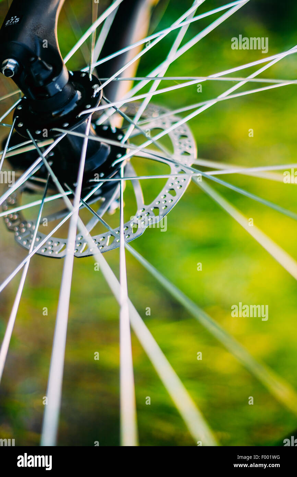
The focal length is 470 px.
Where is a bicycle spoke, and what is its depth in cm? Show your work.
Position in the image: (62, 321)
Edges: (47, 445), (90, 118)
Span in pixels = √((90 - 47)² + (445 - 118)²) = 330 px
Actual span ≈ 17.5 cm
Depth = focal length × actual span / span in pixels = 470 × 17.5 / 330 = 24.9 cm
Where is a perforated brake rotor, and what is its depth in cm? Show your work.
Position in the image: (142, 210)
Edges: (26, 248), (195, 145)
Span in pixels = √((195 - 26)² + (248 - 145)²) = 198 px
Actual span ≈ 16.8 cm
Depth = focal length × actual span / span in pixels = 470 × 16.8 / 198 = 39.9 cm
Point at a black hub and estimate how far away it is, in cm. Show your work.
Position in the image: (72, 159)
Edges: (11, 164), (126, 151)
Span in pixels = √((126 - 11)² + (164 - 151)²) = 116 px
Actual span ≈ 8.8 cm
Depth = focal length × actual span / span in pixels = 470 × 8.8 / 116 = 35.7 cm
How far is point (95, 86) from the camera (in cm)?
31.8
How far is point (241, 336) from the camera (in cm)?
54.2
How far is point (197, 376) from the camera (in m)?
0.545
